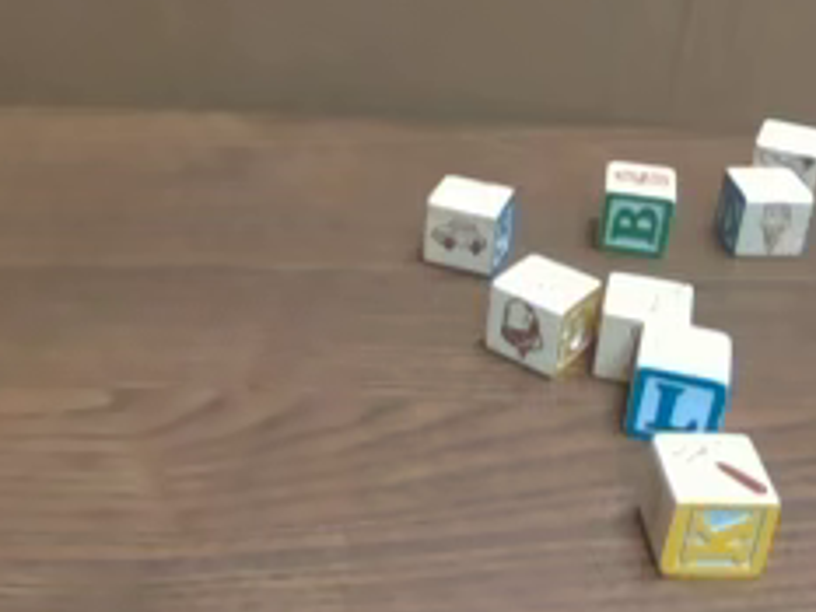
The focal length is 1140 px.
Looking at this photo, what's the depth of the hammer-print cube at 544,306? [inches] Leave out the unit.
16.0
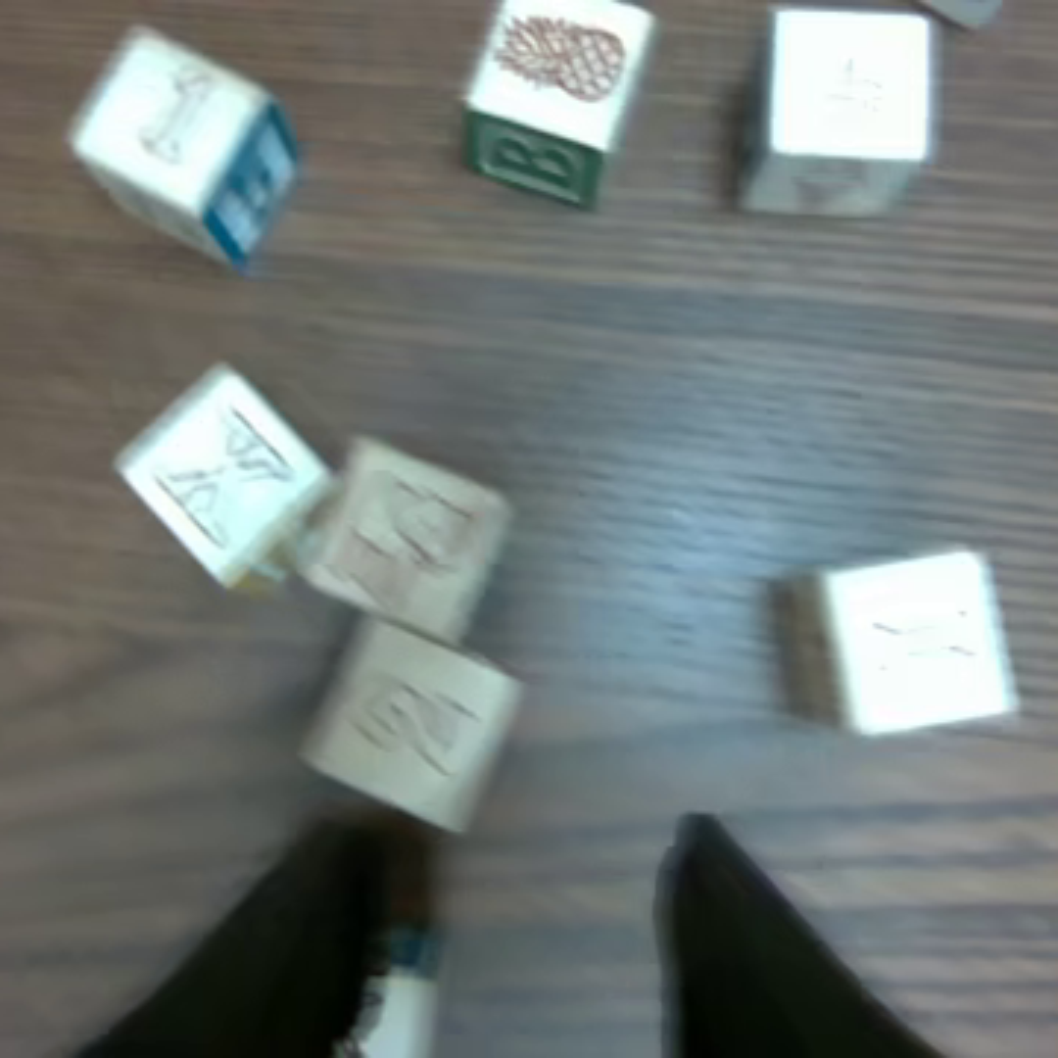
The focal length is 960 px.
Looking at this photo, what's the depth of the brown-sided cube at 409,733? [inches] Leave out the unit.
6.9
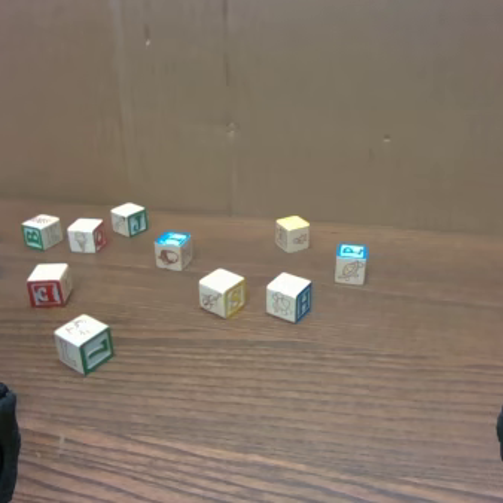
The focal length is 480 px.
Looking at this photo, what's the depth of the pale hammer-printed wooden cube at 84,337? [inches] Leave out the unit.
14.4
